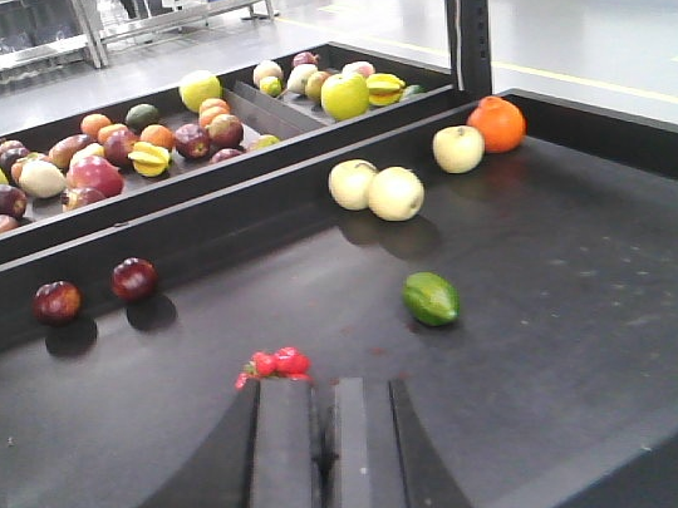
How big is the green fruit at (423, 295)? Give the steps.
Actual size ~ 7.4 cm
Opposite edges: (403, 285), (458, 313)
Size in pixels = sqrt((458 - 403)**2 + (313 - 285)**2) = 62 px
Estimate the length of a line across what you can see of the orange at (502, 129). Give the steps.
Actual size ~ 10.3 cm
Opposite edges: (481, 100), (515, 147)
Size in pixels = sqrt((515 - 481)**2 + (147 - 100)**2) = 58 px
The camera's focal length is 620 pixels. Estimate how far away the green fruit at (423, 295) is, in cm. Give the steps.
Depth = focal length * actual size / size in pixels = 620 * 7.4 / 62 = 74.0 cm
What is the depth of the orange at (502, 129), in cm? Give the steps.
Depth = focal length * actual size / size in pixels = 620 * 10.3 / 58 = 110.1 cm
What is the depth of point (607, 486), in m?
0.437
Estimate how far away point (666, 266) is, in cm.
72.8
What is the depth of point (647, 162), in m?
0.934
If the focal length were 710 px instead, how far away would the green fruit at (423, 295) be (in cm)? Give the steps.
Depth = focal length * actual size / size in pixels = 710 * 7.4 / 62 = 84.7 cm
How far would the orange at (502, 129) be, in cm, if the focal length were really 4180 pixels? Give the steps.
Depth = focal length * actual size / size in pixels = 4180 * 10.3 / 58 = 742.3 cm
